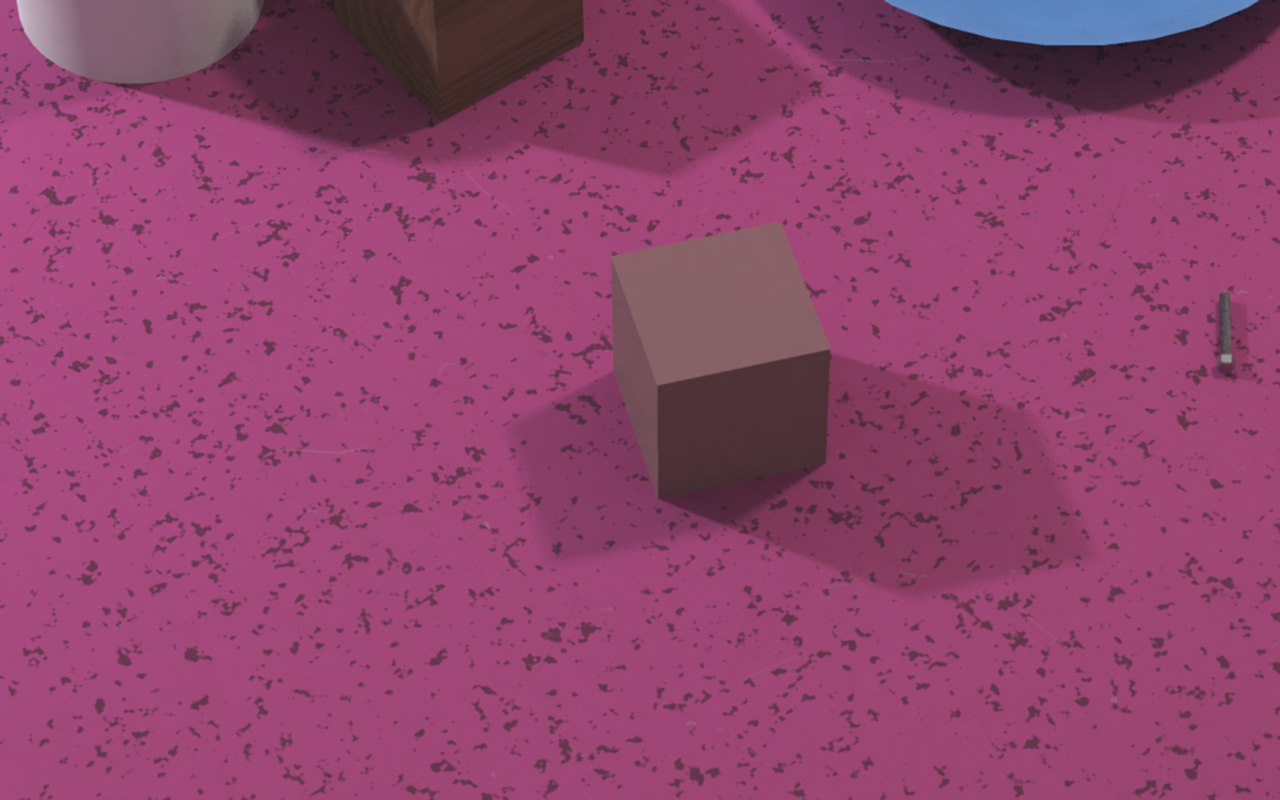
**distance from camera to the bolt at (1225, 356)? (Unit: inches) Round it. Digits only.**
47

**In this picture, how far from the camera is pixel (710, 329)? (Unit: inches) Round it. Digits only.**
45

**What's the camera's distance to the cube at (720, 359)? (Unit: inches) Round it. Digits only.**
44

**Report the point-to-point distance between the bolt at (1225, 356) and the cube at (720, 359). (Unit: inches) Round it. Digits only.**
6

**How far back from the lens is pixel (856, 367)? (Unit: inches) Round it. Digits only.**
47

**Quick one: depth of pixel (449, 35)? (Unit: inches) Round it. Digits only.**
48

